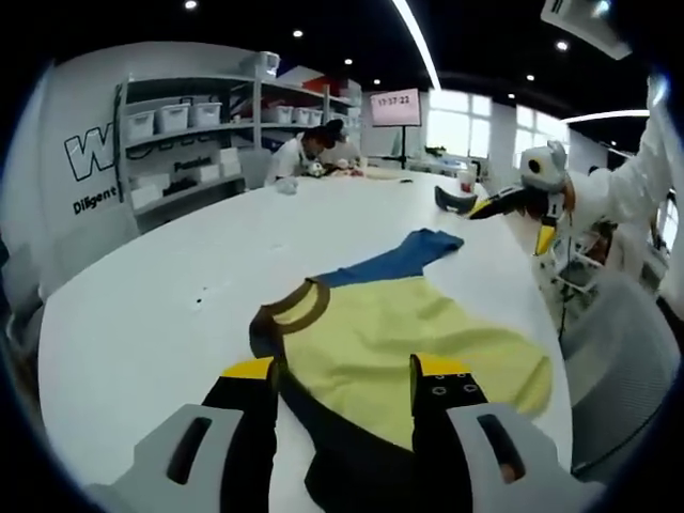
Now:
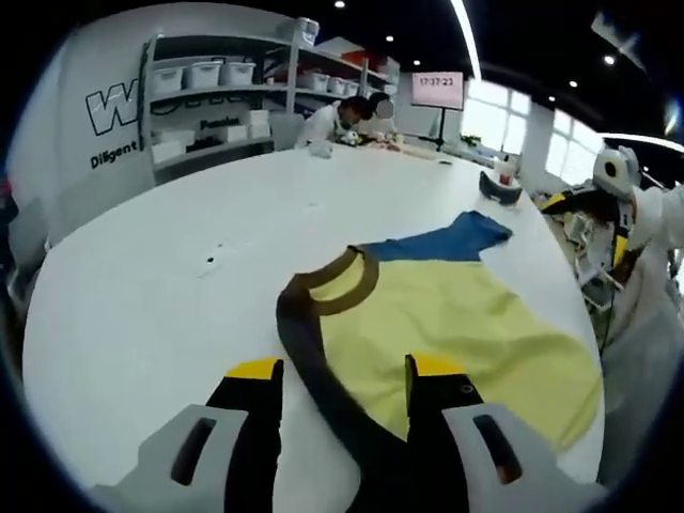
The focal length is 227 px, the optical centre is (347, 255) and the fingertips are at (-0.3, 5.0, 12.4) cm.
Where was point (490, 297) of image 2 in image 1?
[424, 305]
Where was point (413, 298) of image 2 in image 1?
[357, 313]
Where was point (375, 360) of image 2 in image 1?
[328, 364]
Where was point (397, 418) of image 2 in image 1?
[344, 405]
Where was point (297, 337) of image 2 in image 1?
[266, 352]
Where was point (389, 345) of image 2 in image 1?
[338, 351]
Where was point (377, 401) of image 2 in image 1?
[329, 395]
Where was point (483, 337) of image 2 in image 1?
[413, 338]
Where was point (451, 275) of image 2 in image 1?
[392, 291]
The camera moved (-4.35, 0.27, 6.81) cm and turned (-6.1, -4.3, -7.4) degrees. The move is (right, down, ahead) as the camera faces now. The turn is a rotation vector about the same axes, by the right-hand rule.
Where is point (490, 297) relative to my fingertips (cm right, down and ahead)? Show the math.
Same point in image 1: (424, 305)
Lens distortion: too large to triangulate
Estimated depth ≈ 21.5 cm
Right of the camera ≈ 16.0 cm
Down from the camera ≈ 4.7 cm
Offset = (right, down, depth) - fingertips = (16.0, 4.7, 21.5) - (-0.3, 5.0, 12.4) = (16.3, -0.3, 9.1) cm
Would the fingertips close on that exact spot? no
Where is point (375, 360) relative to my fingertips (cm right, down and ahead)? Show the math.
Same point in image 1: (328, 364)
Lens distortion: too large to triangulate
Estimated depth ≈ 17.1 cm
Right of the camera ≈ 2.3 cm
Down from the camera ≈ 8.6 cm
Offset = (right, down, depth) - fingertips = (2.3, 8.6, 17.1) - (-0.3, 5.0, 12.4) = (2.6, 3.6, 4.7) cm
Would the fingertips close on that exact spot? no
